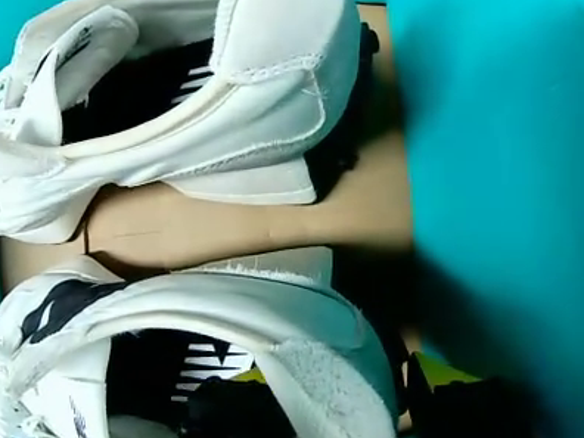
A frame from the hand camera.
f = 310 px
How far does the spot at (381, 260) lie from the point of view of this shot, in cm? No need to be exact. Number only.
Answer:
16
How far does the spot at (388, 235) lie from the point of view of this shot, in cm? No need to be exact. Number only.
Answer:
16
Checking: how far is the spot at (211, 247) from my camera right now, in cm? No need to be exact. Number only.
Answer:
17
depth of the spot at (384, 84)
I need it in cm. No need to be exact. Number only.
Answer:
16
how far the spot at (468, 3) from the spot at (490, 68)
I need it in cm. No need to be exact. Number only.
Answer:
3
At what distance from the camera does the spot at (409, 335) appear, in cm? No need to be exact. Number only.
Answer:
16
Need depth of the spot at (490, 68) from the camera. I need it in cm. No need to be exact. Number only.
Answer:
7
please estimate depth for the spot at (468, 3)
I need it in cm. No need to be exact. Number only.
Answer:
7
